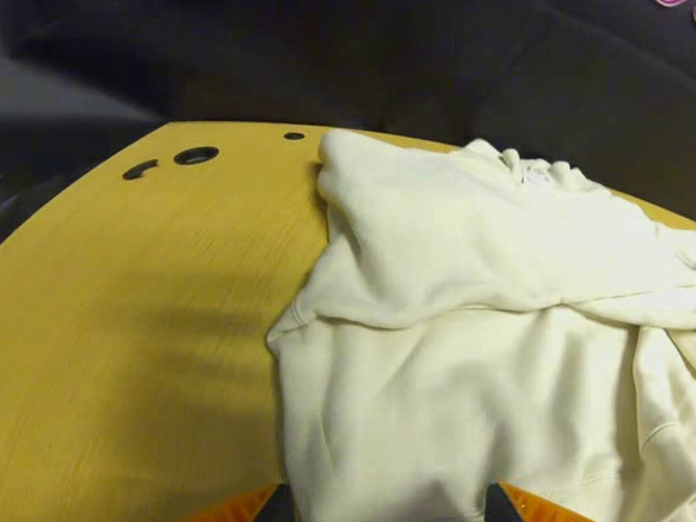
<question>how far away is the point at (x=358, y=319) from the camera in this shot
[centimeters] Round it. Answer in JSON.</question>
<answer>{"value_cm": 23}</answer>
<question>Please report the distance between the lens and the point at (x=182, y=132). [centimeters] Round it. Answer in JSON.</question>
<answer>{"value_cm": 52}</answer>
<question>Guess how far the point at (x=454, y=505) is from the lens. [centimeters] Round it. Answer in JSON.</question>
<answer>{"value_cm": 14}</answer>
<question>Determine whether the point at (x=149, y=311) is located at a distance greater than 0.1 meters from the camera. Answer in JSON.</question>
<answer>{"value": true}</answer>
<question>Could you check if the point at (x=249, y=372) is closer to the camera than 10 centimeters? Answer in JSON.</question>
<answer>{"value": false}</answer>
